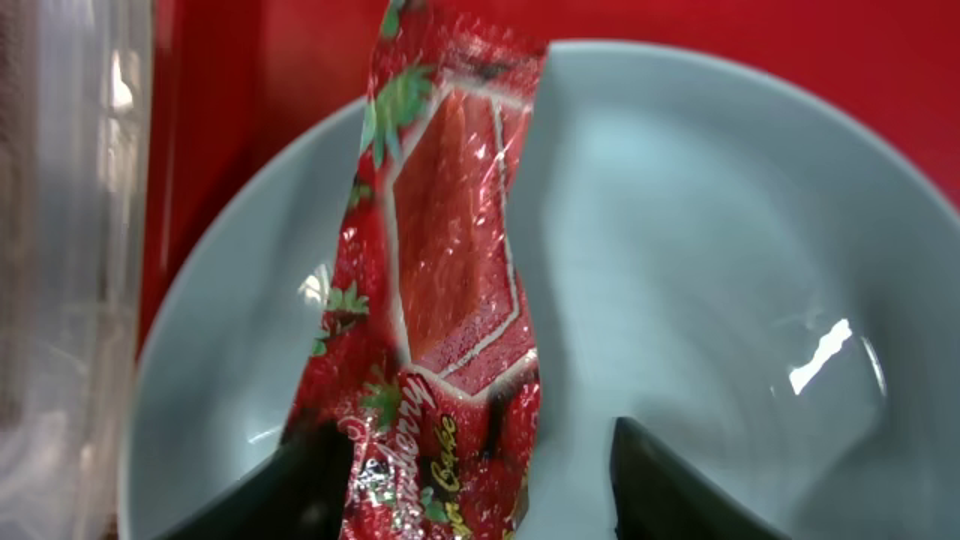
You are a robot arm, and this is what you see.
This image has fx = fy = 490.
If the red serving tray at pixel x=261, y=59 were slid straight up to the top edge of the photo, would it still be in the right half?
No.
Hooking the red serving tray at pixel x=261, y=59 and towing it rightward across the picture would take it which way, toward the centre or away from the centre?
Toward the centre.
